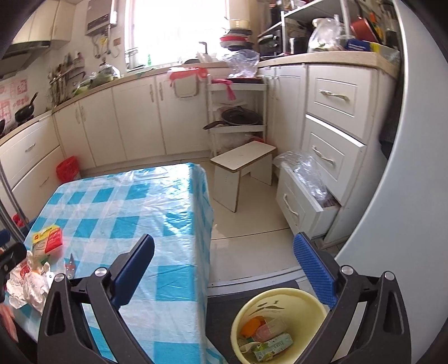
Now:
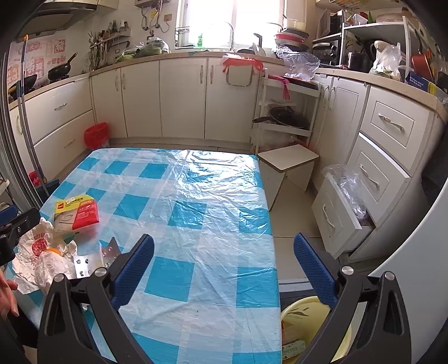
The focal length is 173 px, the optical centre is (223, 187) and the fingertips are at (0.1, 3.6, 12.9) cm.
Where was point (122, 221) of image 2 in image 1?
[79, 240]
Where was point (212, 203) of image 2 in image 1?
[144, 214]
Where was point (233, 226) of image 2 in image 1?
[158, 231]
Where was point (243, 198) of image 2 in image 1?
[170, 205]
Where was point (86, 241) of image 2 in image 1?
[56, 260]
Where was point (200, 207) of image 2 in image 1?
[134, 219]
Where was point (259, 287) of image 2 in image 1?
[175, 283]
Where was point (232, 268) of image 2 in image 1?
[153, 267]
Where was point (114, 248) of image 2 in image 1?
[72, 262]
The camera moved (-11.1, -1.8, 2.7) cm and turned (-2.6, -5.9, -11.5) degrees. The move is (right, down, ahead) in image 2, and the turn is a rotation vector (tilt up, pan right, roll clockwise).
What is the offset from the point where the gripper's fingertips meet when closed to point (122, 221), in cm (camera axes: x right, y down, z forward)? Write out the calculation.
In image 1: (79, 240)
Lens distortion: too large to triangulate
Depth by eye ~ 25.3 cm
Right of the camera ~ -17.2 cm
Down from the camera ~ 5.7 cm
Offset = (right, down, depth) - fingertips = (-17.2, 5.7, 25.3) - (0.1, 3.6, 12.9) = (-17.3, 2.1, 12.4) cm
If I closed now, would that point be between the fingertips? no
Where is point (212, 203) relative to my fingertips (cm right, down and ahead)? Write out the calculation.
In image 1: (144, 214)
Lens distortion: too large to triangulate
Depth by eye ~ 30.2 cm
Right of the camera = (x - centre x) * depth / focal length = (212 - 223) * 30.2 / 173 = -1.9 cm
Down from the camera = (y - centre y) * depth / focal length = (203 - 187) * 30.2 / 173 = 2.8 cm
Offset = (right, down, depth) - fingertips = (-1.9, 2.8, 30.2) - (0.1, 3.6, 12.9) = (-2.0, -0.8, 17.3) cm
If I closed now, would that point be between the fingertips? no
